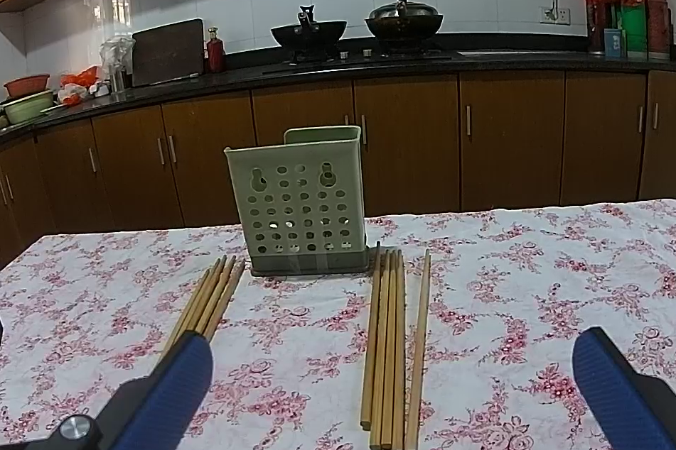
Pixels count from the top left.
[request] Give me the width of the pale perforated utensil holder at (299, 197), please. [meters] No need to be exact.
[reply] Somewhere near 0.13 m.
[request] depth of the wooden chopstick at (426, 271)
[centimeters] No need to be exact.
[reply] Estimated at 45 cm.
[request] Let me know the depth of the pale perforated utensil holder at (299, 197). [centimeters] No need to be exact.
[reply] About 43 cm.
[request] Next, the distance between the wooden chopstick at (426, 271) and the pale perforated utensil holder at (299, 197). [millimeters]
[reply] That's roughly 151 mm.
